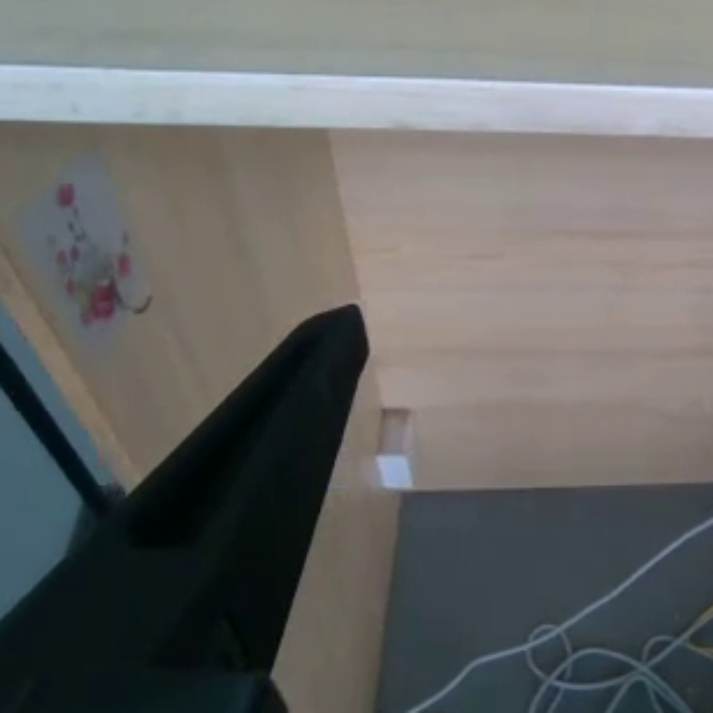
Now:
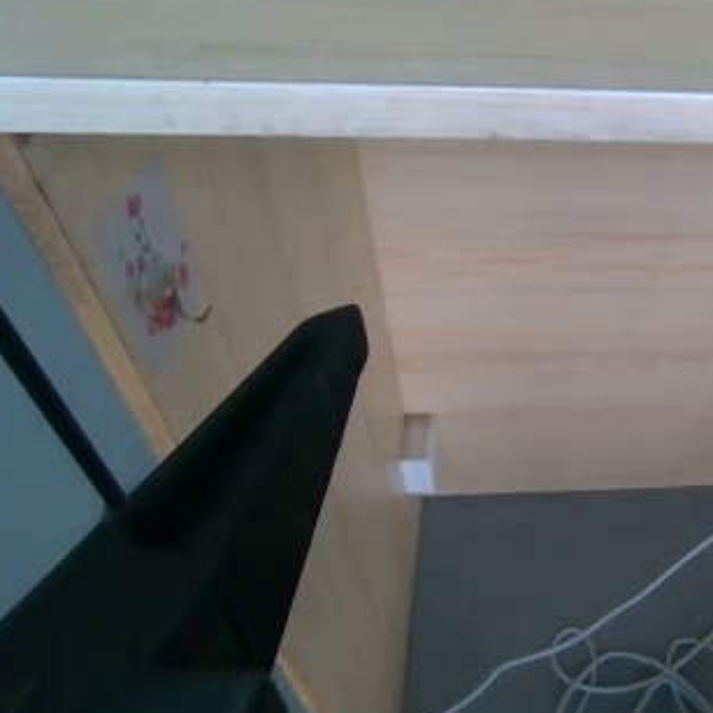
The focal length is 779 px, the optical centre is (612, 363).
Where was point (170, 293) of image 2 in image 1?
[108, 283]
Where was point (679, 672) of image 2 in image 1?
[653, 669]
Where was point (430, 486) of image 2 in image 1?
[408, 481]
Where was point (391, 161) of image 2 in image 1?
[363, 155]
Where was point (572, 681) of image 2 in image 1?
[546, 677]
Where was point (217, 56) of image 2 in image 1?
[128, 44]
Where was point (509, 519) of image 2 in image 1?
[488, 515]
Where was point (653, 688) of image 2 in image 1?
[628, 685]
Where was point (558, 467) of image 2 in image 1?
[537, 464]
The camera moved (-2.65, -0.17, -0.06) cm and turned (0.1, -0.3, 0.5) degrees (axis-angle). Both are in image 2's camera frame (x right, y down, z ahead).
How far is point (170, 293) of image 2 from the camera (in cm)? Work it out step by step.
Match in image 1: (108, 283)
Lens distortion: small
With the camera's turn undone = (108, 283) rotated by (-0.1, 0.3, -0.5) degrees = (113, 289)
Disparity in x = 113 - 170 = -57 px
Pixels from centre = 113 - 612 = -499 px
Depth = (focal length × move right - pixels from centre × move ahead) / disparity = (779 × (-2.65) - (-499) × (-0.06)) / (-57) = (-2064.35 - 29.94) / (-57) = -2094.29 / (-57) = 36.7 cm
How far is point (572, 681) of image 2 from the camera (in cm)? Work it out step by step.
Match in image 1: (546, 677)
Lens distortion: small
With the camera's turn undone = (546, 677) rotated by (-0.1, 0.3, -0.5) degrees = (553, 679)
Disparity in x = 553 - 572 = -19 px
Pixels from centre = 553 - 612 = -59 px
Depth = (focal length × move right - pixels from centre × move ahead) / disparity = (779 × (-2.65) - (-59) × (-0.06)) / (-19) = (-2064.35 - 3.54) / (-19) = -2067.89 / (-19) = 108.8 cm
